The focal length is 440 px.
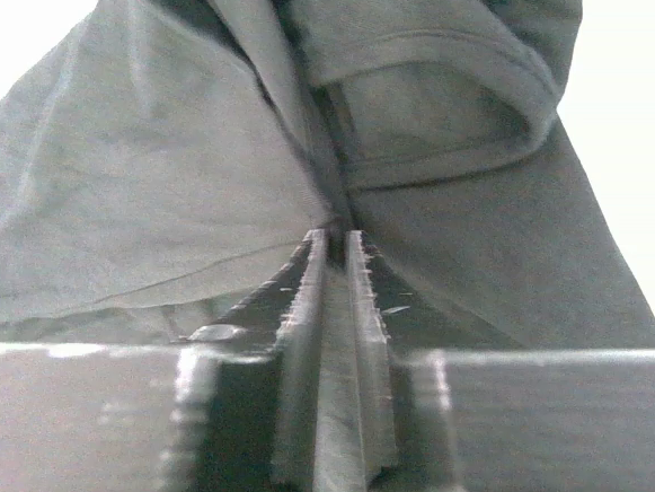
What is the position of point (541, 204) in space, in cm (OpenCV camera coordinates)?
(7.0, -1.4, 14.3)

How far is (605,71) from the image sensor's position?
0.121 m

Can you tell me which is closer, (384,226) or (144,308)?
(384,226)

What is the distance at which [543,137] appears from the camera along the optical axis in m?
0.136

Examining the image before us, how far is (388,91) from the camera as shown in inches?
6.33

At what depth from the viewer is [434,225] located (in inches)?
6.28

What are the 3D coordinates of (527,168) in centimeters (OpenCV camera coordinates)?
(6.6, -2.6, 14.4)

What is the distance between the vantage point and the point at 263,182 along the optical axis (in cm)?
18.3

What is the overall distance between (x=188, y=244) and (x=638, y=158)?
0.593ft

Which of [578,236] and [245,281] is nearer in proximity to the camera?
[578,236]

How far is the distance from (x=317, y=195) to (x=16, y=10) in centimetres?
32.2

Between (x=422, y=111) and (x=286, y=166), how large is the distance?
55 mm

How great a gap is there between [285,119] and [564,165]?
3.83 inches

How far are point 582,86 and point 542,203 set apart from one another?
37mm

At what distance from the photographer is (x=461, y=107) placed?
0.493ft

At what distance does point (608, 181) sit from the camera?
12.4 centimetres

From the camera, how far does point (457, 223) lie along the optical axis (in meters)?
0.156

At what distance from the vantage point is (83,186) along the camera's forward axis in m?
0.244

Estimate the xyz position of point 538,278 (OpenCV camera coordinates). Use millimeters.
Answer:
(71, 11, 146)

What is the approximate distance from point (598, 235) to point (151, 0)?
0.617 ft
